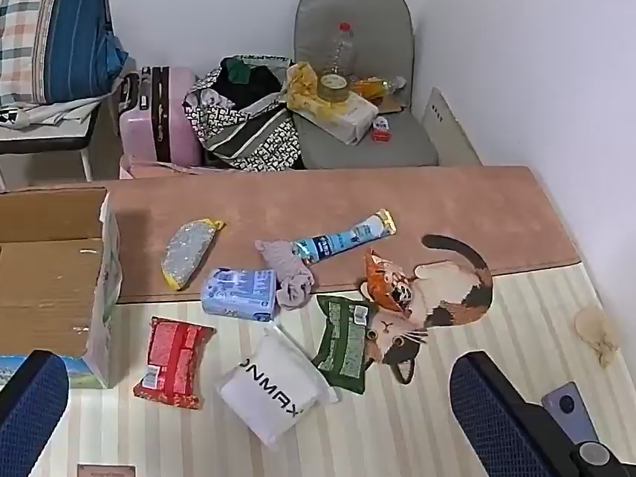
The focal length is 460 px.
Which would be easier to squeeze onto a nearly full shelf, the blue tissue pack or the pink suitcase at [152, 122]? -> the blue tissue pack
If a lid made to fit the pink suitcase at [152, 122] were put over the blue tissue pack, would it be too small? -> no
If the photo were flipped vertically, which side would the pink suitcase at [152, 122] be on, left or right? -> left
